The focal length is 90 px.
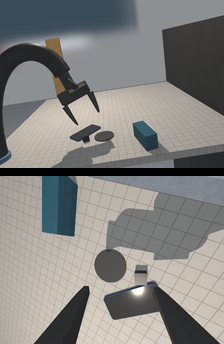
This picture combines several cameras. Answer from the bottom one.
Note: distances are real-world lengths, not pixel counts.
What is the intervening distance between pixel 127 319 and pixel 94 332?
12.6 cm

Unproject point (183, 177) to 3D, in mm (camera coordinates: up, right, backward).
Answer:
(760, 663, -870)

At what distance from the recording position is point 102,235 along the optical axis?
9.60 inches

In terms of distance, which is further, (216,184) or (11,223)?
(216,184)

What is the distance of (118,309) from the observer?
0.251m

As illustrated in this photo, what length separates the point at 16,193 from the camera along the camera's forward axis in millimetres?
318

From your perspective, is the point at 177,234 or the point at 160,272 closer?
the point at 177,234

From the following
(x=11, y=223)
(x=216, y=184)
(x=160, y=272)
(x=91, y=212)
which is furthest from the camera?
(x=216, y=184)

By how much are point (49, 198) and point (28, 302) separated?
409 millimetres

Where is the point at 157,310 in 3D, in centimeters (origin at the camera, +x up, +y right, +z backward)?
(-11.7, 10.6, -21.9)

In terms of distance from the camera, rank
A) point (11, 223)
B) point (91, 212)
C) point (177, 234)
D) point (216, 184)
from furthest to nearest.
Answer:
point (216, 184) → point (11, 223) → point (91, 212) → point (177, 234)

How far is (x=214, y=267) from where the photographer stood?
0.182m

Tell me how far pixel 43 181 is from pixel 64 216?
8.0 cm

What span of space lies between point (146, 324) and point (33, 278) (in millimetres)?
413

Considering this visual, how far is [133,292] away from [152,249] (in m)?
0.111

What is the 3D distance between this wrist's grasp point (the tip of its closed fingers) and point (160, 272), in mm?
119

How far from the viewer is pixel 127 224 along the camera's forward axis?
22.0 centimetres

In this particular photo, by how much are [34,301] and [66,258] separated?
0.810 ft

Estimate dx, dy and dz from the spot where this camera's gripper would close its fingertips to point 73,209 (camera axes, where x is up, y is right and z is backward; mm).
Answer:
(178, -115, -103)

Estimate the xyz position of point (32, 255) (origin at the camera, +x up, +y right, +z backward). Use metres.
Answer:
(0.016, -0.285, -0.337)

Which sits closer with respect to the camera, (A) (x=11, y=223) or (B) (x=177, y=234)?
(B) (x=177, y=234)

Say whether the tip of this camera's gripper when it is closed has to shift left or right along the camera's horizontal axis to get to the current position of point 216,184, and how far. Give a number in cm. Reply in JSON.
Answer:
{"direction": "right", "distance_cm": 88.1}

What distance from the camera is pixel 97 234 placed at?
248 mm

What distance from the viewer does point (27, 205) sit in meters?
0.310

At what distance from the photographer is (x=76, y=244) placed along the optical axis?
27.2 cm

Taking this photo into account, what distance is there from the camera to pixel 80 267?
27.9 cm
